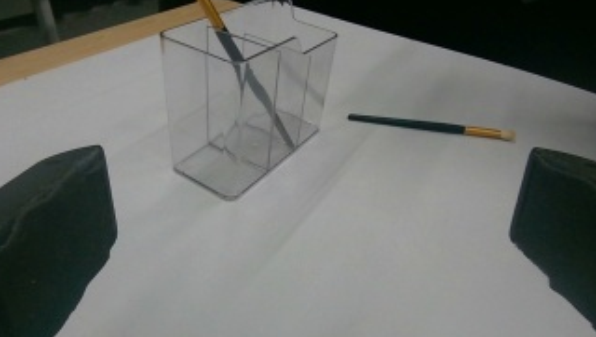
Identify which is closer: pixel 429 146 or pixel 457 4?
pixel 429 146

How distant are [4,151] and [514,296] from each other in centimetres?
36.1

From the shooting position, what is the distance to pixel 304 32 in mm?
326

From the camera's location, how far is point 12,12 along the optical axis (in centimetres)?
149.9

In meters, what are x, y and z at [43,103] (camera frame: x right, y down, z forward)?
(-0.225, -0.058, 0.349)

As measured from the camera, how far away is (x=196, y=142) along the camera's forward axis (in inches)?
10.49

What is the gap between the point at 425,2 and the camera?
0.800 m

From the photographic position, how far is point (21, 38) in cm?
189.9

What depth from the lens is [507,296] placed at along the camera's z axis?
24.0 cm

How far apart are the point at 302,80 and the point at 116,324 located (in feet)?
0.635

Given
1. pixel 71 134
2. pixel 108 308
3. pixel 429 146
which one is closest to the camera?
pixel 108 308

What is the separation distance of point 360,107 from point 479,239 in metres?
0.183

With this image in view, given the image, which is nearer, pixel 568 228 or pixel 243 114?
pixel 568 228

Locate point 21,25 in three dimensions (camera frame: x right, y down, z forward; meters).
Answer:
(-1.342, -0.696, 1.916)

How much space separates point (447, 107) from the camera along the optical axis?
430 mm

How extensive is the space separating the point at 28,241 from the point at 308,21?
0.592 metres

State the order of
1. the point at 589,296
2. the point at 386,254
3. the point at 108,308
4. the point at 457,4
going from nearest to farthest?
the point at 589,296 < the point at 108,308 < the point at 386,254 < the point at 457,4

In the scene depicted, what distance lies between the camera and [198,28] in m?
0.264

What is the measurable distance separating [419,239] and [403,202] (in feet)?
0.122

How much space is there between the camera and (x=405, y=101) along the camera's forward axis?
16.93 inches

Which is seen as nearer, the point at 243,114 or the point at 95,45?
the point at 243,114

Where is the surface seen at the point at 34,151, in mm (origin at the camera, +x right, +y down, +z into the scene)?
(-198, -13, 296)

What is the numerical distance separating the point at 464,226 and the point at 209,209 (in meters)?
0.178
